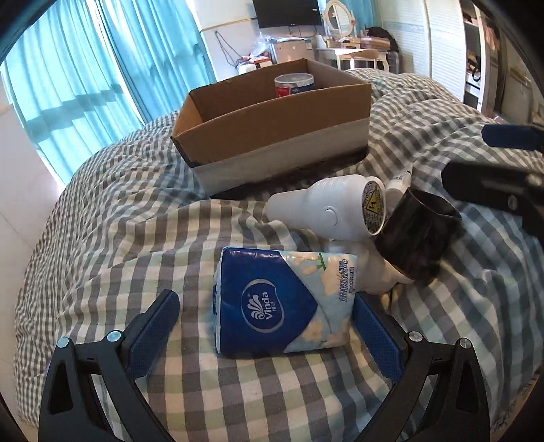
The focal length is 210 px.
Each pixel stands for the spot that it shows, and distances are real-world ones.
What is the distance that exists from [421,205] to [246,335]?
11.5 centimetres

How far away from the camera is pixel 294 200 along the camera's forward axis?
0.155 m

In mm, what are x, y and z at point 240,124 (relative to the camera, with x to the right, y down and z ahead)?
(-22, -101, 176)

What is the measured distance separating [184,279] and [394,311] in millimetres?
147

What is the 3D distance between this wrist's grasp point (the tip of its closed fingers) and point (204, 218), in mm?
84

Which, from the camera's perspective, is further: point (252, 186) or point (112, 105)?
point (112, 105)

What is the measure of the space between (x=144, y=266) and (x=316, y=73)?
0.357 m

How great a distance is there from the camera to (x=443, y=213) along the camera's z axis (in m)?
0.116

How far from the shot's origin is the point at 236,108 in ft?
1.046

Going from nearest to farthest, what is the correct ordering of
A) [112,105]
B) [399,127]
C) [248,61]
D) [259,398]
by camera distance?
[259,398] → [399,127] → [112,105] → [248,61]

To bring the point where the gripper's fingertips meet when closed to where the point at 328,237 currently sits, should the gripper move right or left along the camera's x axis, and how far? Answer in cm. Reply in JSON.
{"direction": "right", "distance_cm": 4.2}

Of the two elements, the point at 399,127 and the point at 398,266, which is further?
the point at 399,127

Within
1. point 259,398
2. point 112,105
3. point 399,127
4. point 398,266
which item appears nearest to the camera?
point 259,398

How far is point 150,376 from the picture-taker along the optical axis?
0.238ft

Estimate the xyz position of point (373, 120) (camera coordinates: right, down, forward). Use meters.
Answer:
(0.172, -0.178, 0.263)

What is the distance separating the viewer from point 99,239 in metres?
0.151

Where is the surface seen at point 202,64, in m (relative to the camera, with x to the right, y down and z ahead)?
(-0.649, -1.788, 1.614)

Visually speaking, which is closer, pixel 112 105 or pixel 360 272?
pixel 360 272

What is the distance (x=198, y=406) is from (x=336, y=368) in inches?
2.91

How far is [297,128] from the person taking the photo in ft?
0.625

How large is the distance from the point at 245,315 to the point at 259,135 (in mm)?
165

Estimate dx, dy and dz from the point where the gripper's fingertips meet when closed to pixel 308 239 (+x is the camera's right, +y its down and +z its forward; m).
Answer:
(0.032, -0.031, 0.018)

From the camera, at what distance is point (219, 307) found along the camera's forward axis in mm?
89

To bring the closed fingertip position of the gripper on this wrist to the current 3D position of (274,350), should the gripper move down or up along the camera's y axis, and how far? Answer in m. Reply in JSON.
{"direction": "down", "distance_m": 0.022}

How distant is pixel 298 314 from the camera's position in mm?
93

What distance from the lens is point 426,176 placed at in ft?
0.530

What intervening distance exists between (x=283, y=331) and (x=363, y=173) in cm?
20.3
